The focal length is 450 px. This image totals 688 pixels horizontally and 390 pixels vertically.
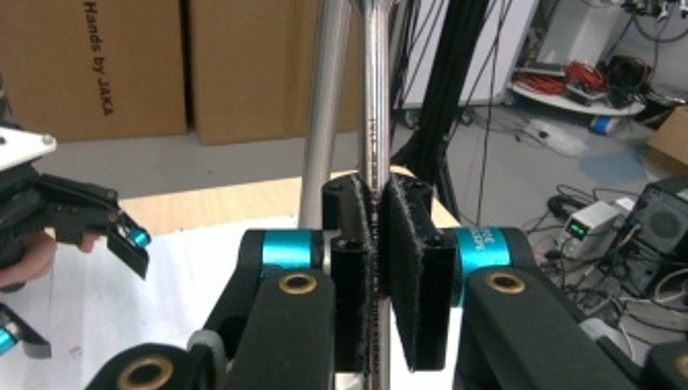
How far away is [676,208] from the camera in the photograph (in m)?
1.335

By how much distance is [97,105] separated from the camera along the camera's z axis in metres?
1.702

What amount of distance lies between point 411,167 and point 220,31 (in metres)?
0.865

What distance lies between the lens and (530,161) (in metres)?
2.237

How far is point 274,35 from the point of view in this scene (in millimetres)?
1731

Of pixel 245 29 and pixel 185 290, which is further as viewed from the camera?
pixel 245 29

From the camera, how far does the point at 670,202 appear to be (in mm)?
1347

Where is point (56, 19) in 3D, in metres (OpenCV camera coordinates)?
(-0.982, -0.600, 1.475)

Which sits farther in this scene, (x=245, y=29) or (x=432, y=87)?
(x=245, y=29)

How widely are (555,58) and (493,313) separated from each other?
3.177 meters

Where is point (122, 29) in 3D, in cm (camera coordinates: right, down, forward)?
(-80.6, -60.1, 158.3)

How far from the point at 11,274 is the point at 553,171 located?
2.249m

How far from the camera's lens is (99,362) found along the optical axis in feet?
1.134

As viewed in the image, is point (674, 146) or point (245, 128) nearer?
point (245, 128)

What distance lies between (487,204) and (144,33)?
4.921ft

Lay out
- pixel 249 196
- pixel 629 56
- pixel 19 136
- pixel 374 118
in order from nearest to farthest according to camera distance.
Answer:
pixel 374 118 < pixel 19 136 < pixel 249 196 < pixel 629 56

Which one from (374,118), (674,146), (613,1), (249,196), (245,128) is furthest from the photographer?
(613,1)

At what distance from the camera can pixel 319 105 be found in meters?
0.270

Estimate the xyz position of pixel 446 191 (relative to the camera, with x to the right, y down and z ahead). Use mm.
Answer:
(349, -10, 1542)

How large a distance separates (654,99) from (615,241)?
1705mm

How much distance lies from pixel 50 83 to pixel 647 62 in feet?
10.806

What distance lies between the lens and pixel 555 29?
2782 mm

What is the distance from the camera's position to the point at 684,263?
4.669 feet
